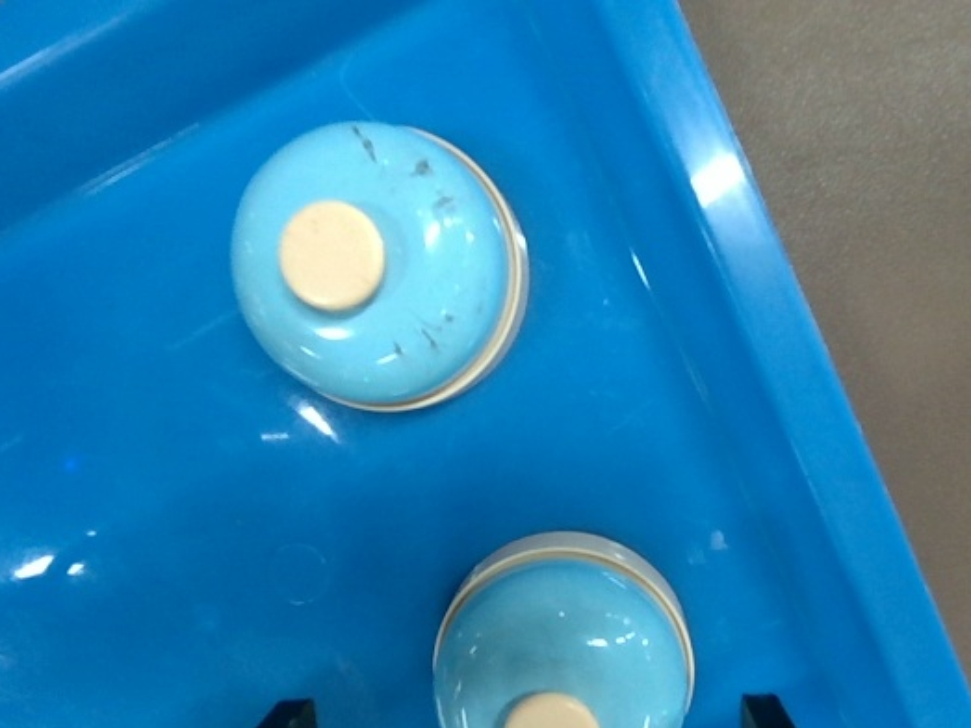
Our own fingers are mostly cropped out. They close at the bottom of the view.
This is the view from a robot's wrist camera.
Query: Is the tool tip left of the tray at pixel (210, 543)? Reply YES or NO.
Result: NO
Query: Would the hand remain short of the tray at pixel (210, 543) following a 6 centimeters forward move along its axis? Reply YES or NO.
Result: NO
